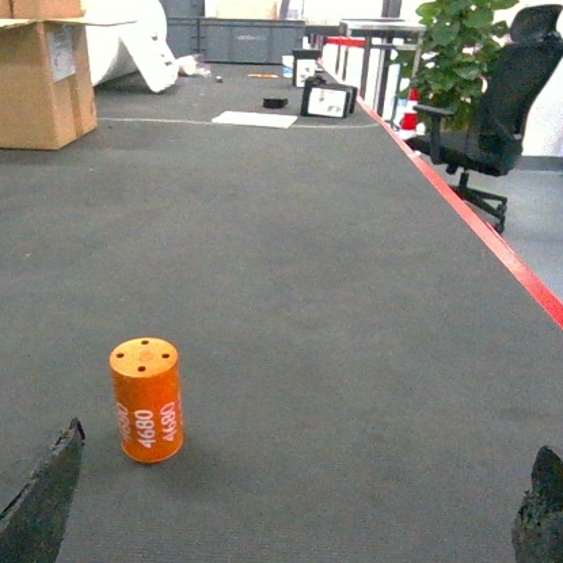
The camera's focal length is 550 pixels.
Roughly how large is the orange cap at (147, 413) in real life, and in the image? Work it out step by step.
Real size ≈ 9.0 cm
Edge pixels: (143, 338), (150, 462)
Size in pixels = √((150 − 143)² + (462 − 338)²) = 124 px
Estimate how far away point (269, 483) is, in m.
0.383
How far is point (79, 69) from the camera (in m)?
1.233
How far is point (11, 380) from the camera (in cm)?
47.5
